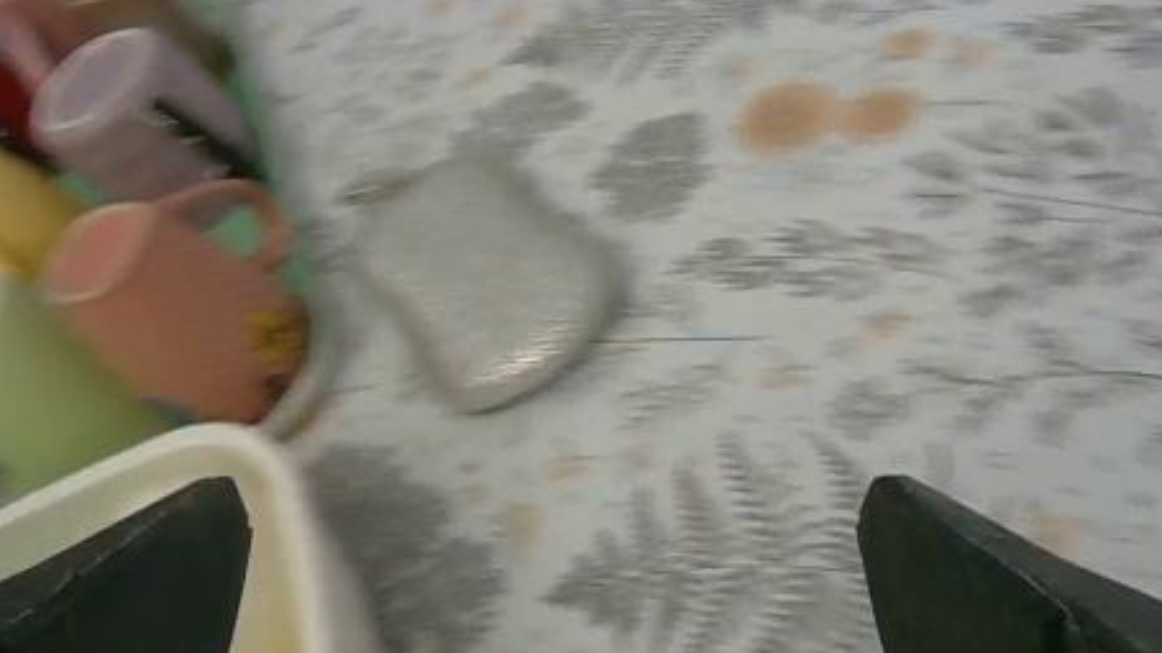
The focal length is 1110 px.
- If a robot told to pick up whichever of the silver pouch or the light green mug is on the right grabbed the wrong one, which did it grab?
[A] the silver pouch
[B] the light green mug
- [B] the light green mug
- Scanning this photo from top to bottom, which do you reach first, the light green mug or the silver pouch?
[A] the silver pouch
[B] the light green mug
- [A] the silver pouch
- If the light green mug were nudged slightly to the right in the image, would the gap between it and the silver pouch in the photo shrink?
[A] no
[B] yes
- [B] yes
